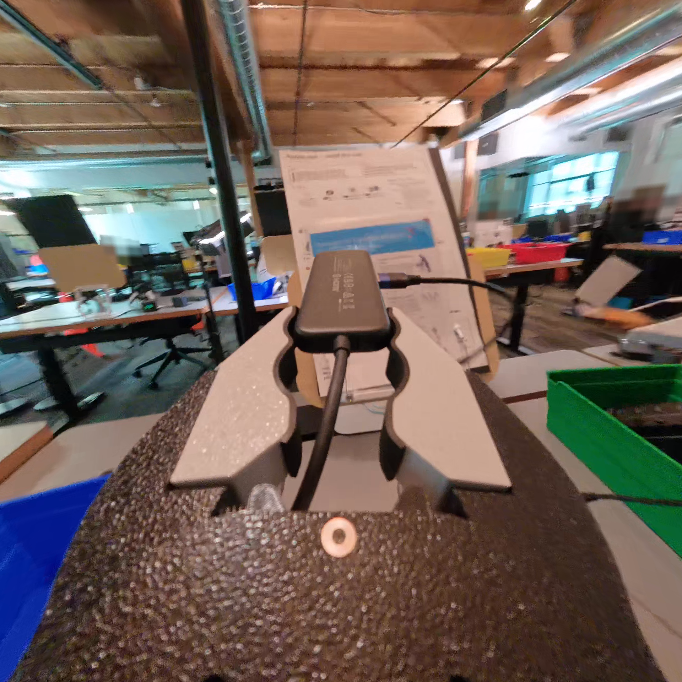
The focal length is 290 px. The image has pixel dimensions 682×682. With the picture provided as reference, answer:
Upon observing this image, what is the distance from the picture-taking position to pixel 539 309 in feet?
11.675

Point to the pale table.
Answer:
(620,553)

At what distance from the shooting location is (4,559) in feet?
0.938

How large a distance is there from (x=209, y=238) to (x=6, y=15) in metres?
3.342

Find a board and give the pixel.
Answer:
[372,206]

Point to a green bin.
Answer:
(605, 432)

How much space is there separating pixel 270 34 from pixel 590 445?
4.754 meters

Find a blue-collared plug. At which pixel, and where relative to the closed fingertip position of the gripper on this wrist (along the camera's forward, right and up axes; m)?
(396,279), offset (0.018, 0.033, 0.022)

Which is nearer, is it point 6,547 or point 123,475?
point 123,475

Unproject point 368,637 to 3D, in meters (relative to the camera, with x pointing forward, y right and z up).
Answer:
(0.040, 0.004, -0.041)

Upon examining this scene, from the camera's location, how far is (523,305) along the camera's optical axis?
2.347 meters

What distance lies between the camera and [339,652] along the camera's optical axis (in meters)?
0.038

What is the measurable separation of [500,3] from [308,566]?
5.518 m

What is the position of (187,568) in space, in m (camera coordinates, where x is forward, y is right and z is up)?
(0.046, -0.025, -0.037)

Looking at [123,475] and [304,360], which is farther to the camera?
[304,360]

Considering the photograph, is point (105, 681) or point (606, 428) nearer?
point (105, 681)

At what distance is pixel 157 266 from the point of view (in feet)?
8.493

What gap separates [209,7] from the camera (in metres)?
2.514

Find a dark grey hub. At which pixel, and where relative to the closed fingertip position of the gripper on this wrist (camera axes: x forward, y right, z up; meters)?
[341, 291], offset (-0.013, 0.000, 0.010)

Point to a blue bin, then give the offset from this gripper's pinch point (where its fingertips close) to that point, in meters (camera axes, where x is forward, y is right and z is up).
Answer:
(33, 553), offset (0.156, -0.332, -0.244)

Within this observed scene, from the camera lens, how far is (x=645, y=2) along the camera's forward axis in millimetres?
3188

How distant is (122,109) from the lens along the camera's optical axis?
15.888 ft

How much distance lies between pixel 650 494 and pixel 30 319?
2.538 m
